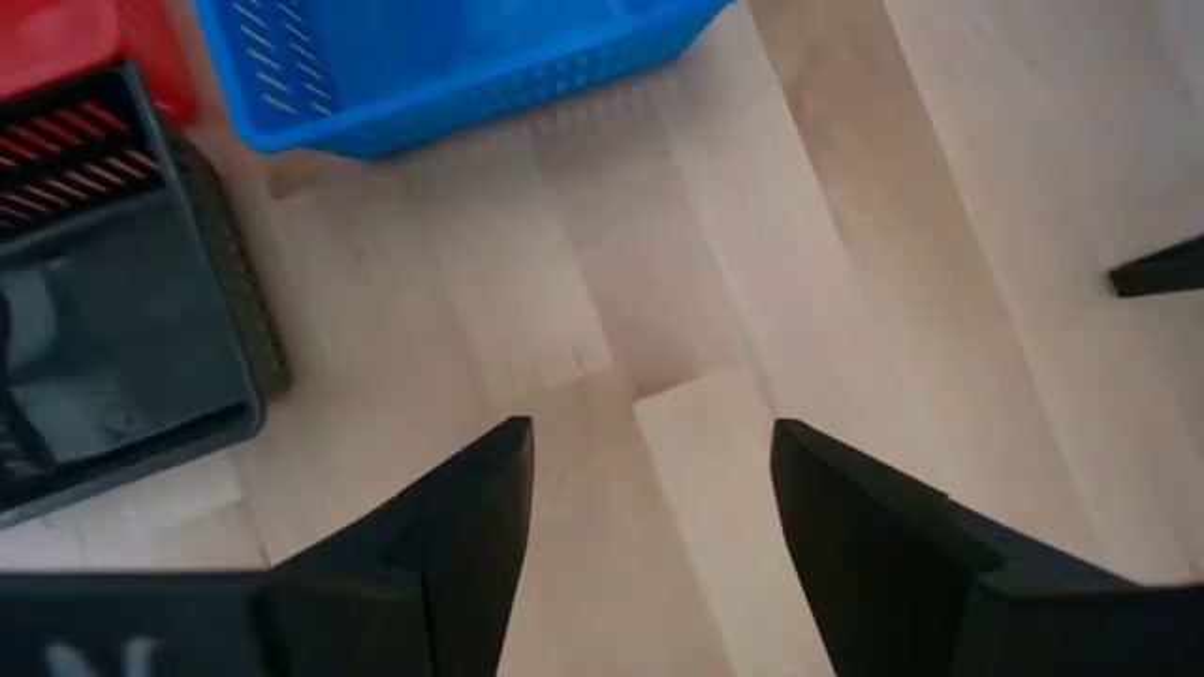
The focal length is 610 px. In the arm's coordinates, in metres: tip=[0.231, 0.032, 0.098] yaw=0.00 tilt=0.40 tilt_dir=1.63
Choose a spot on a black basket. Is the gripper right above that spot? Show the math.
Black basket: pixel (143, 369)
Going straight down, the gripper lands at: (639, 405)
Gap right in the picture: about -0.178 m
Gap up in the picture: about 0.012 m
Picture right, in the arm's axes = (cos(yaw), sin(yaw)) = (cos(0.00), sin(0.00)) = (1.000, 0.000)
Picture up, in the arm's axes = (-sin(yaw), cos(yaw)) = (0.000, 1.000)
Move = gap right * picture right + gap up * picture up = -0.178 * (1.000, 0.000) + 0.012 * (0.000, 1.000) = (-0.178, 0.012) m
New position = tip + move = (0.231, 0.032) + (-0.178, 0.012) = (0.053, 0.044) m
Distance to move = sqrt((-0.178)^2 + 0.012^2) = 0.178 m
Lined up (within 0.02 m)? 0.178 >= 0.02, so no
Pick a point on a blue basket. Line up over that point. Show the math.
Blue basket: pixel (358, 76)
Going straight down, the gripper lands at: (639, 405)
Gap right in the picture: about -0.101 m
Gap up in the picture: about 0.119 m
Picture right, in the arm's axes = (cos(yaw), sin(yaw)) = (cos(0.00), sin(0.00)) = (1.000, 0.000)
Picture up, in the arm's axes = (-sin(yaw), cos(yaw)) = (0.000, 1.000)
Move = gap right * picture right + gap up * picture up = -0.101 * (1.000, 0.000) + 0.119 * (0.000, 1.000) = (-0.101, 0.119) m
New position = tip + move = (0.231, 0.032) + (-0.101, 0.119) = (0.130, 0.151) m
Distance to move = sqrt((-0.101)^2 + 0.119^2) = 0.156 m
Lined up before moving (within 0.02 m)? 0.156 >= 0.02, so no
